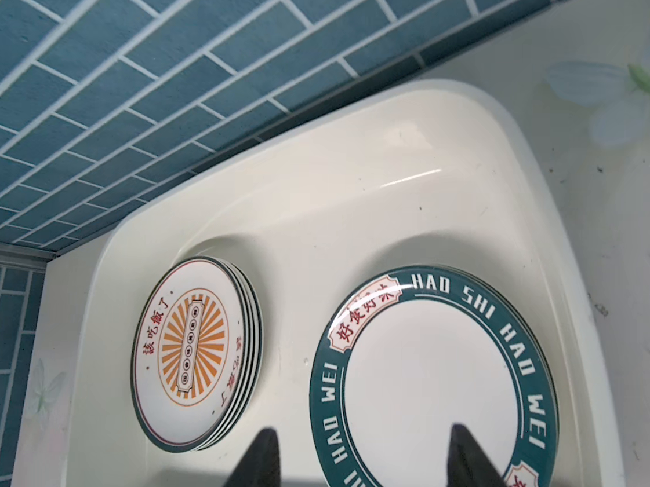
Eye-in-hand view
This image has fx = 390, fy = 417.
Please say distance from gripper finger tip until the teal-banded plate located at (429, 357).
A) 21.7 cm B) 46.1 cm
A)
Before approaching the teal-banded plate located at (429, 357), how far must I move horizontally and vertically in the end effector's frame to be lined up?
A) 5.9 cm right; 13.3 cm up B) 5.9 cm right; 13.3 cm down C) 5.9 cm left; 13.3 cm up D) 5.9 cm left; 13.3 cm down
B)
